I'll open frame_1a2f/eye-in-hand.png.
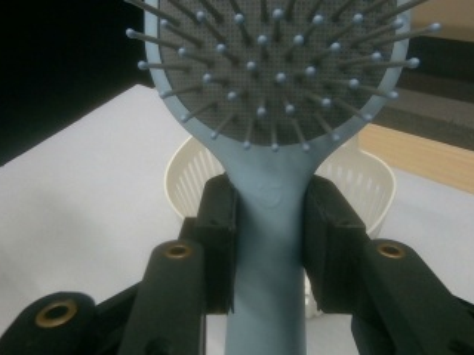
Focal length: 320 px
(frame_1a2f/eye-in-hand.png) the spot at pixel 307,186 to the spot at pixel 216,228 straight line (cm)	3
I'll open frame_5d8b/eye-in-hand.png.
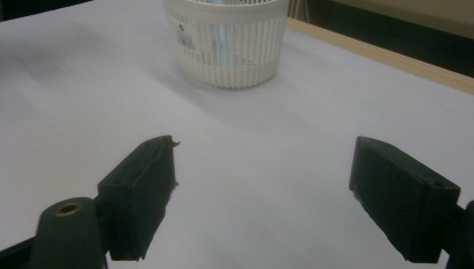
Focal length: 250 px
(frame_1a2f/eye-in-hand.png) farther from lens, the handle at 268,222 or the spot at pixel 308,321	spot at pixel 308,321
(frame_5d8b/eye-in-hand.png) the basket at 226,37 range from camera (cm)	26
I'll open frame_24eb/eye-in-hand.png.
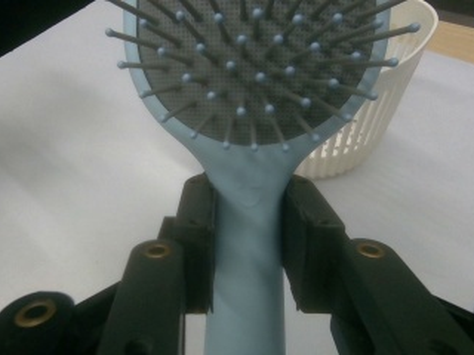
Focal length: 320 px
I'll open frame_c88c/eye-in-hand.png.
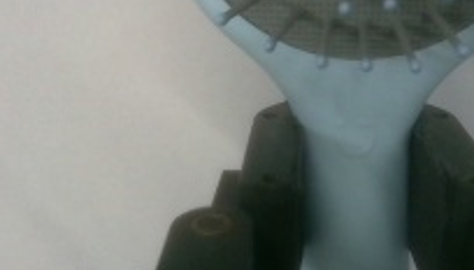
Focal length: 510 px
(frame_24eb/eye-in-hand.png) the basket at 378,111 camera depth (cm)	21
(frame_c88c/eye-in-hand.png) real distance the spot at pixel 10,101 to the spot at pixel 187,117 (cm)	7
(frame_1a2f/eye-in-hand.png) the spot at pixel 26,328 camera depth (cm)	5
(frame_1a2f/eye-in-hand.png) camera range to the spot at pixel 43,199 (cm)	38
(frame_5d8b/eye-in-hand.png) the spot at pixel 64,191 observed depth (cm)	21
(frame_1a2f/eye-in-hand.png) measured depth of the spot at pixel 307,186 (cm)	9
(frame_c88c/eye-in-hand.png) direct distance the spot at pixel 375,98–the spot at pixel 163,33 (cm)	12
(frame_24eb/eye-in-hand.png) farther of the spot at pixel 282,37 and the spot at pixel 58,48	spot at pixel 58,48
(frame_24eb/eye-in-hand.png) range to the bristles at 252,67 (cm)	8
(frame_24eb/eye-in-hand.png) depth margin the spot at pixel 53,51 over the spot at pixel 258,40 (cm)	33
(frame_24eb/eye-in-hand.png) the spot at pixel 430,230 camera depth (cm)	23
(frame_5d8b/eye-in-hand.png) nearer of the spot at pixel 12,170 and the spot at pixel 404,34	spot at pixel 12,170
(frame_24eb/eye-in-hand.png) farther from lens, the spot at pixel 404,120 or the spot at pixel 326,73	spot at pixel 404,120
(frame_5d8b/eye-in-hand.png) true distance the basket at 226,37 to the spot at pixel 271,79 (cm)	10
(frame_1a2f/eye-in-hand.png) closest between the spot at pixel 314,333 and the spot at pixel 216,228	spot at pixel 216,228
